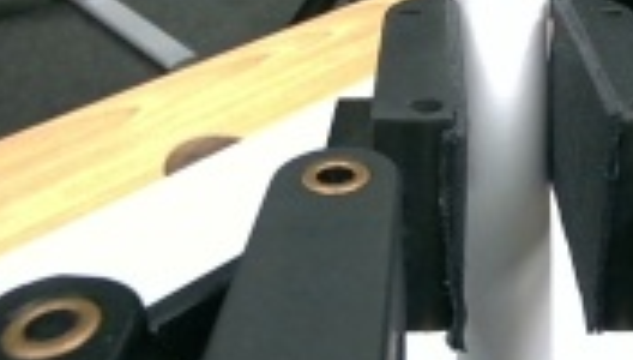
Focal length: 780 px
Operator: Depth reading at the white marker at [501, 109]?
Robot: 3.8 inches
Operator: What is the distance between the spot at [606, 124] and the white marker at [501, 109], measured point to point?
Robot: 0.8 inches
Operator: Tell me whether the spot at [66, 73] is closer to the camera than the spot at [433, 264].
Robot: no
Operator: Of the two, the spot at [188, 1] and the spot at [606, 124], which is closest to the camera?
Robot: the spot at [606, 124]
